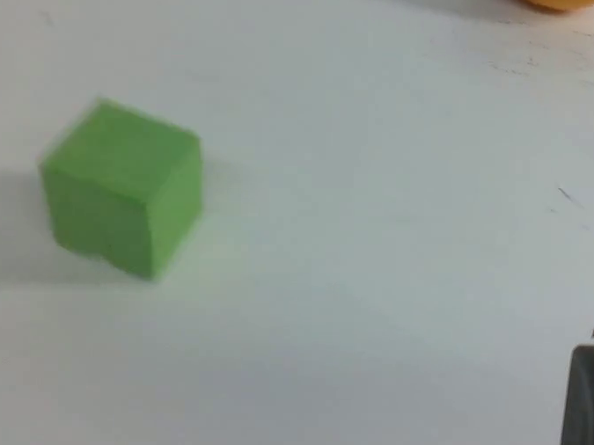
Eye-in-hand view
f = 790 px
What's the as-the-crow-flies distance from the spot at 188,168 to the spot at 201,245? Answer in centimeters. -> I'd say 2.9 centimeters.
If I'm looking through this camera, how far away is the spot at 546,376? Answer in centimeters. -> Its depth is about 25.1 centimeters.
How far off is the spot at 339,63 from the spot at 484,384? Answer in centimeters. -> 17.1 centimeters
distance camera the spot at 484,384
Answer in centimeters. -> I'd say 24.7 centimeters.
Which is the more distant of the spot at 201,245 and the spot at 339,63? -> That would be the spot at 339,63.
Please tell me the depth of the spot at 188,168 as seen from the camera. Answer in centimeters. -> Approximately 26.4 centimeters.
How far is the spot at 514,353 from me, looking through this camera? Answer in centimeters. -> Estimated at 25.7 centimeters.
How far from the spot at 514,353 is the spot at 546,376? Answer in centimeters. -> approx 1.3 centimeters
